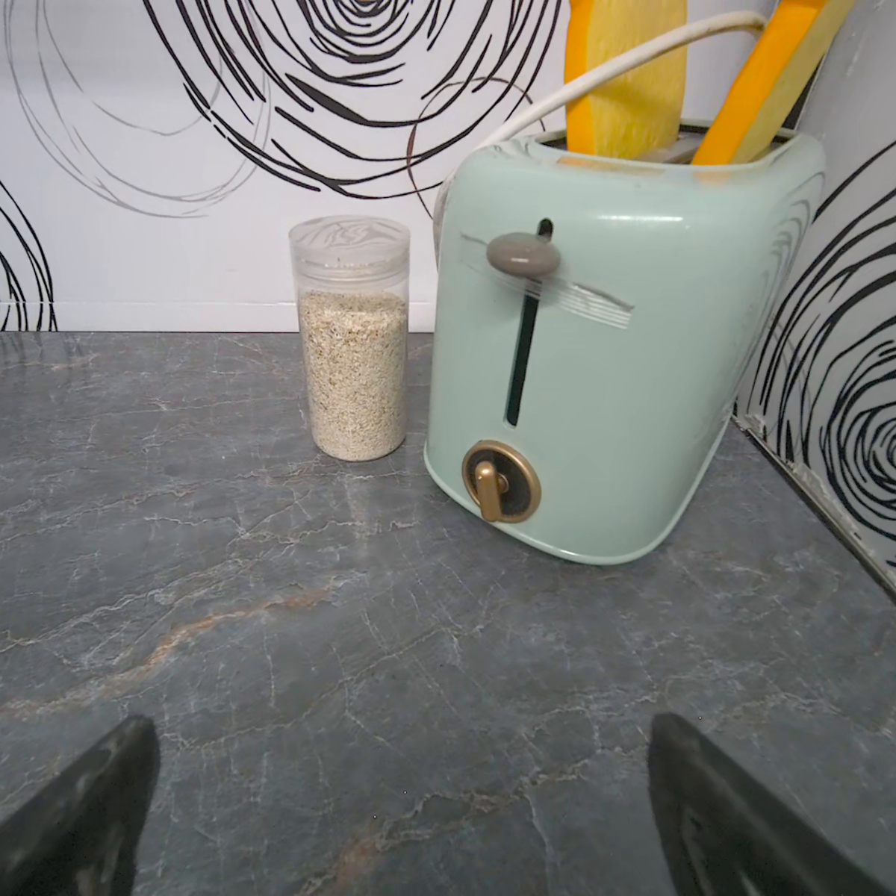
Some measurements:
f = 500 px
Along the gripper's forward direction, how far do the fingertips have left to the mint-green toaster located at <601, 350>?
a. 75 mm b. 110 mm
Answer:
b
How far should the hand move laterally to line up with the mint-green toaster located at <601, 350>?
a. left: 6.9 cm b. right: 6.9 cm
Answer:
b
